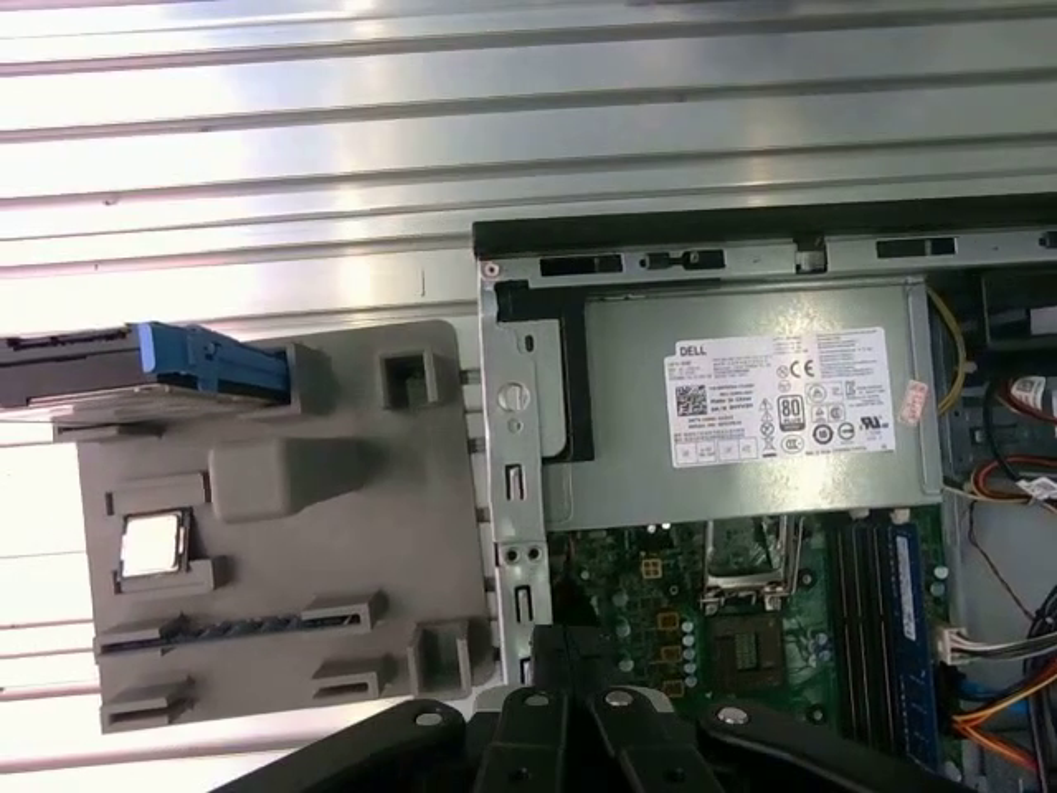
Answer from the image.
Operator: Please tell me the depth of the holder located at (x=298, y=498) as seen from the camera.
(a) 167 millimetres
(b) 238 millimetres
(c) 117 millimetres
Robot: b
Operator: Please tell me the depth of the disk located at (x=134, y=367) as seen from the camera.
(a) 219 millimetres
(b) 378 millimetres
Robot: a
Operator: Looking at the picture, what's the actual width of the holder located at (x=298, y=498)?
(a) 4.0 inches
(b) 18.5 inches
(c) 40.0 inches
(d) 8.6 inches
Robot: d
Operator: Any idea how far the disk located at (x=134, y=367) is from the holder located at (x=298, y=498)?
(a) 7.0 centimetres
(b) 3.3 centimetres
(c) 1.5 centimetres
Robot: a
